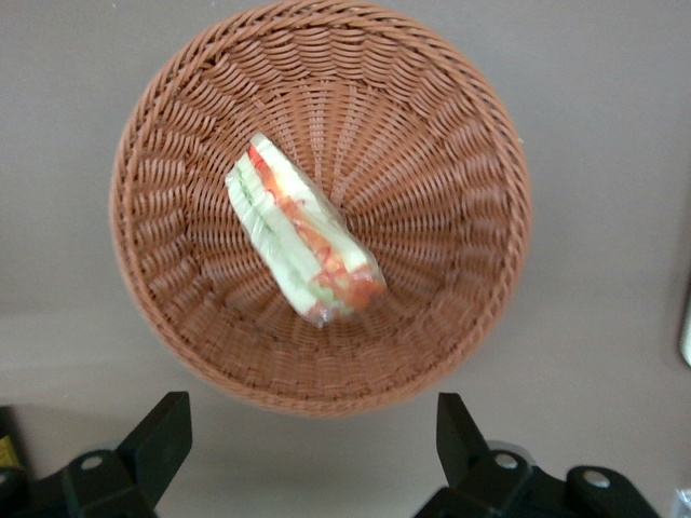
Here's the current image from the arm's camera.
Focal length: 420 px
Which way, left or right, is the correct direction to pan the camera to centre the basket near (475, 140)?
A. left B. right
B
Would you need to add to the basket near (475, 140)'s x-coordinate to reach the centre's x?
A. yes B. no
B
